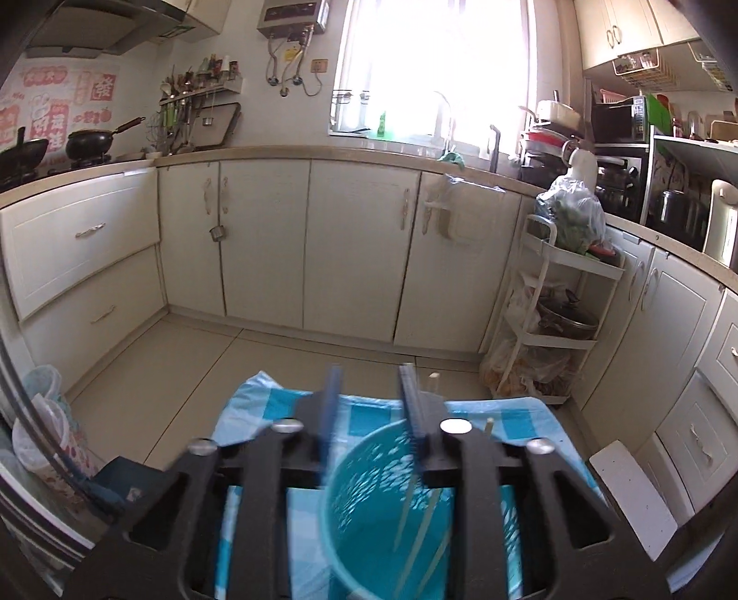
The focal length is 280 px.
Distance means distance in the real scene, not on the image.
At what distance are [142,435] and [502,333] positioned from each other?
127.5 centimetres

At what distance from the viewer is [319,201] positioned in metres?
0.914

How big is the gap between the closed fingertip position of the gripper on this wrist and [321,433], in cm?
5.5

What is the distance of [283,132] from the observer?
4.150 feet

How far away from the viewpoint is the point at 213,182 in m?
0.895

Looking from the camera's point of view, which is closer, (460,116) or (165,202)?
(165,202)

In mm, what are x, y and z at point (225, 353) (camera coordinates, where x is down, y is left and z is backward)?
(218, 574, -1038)

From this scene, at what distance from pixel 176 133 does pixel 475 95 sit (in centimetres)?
166.7

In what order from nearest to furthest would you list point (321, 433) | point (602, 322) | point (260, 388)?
point (321, 433), point (260, 388), point (602, 322)

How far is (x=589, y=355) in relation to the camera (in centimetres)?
81.0

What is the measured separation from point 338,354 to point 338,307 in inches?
8.04

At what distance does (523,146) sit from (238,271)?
56.47 inches

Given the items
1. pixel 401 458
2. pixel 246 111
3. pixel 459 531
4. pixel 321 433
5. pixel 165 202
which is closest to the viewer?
pixel 459 531

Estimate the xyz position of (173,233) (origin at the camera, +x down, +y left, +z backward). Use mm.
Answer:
(-285, 832, -991)

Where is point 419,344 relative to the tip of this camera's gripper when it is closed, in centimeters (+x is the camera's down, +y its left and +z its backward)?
(14.3, -21.3, -99.4)

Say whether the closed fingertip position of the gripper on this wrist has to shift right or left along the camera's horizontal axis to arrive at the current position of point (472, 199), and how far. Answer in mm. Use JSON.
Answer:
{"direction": "right", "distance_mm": 300}

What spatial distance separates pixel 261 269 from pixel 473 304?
0.824 m

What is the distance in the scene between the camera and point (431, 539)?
0.650 ft

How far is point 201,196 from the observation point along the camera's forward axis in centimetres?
91.8

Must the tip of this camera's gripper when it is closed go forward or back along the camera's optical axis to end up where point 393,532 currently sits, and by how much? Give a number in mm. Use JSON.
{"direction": "forward", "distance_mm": 76}

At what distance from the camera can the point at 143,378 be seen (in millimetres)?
804

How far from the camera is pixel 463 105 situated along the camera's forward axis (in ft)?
3.901

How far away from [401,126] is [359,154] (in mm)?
639

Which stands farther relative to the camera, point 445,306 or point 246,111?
point 246,111

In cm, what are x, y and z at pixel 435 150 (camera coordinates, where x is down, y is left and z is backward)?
(-77.2, -35.2, -128.8)

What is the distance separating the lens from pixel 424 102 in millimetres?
1207
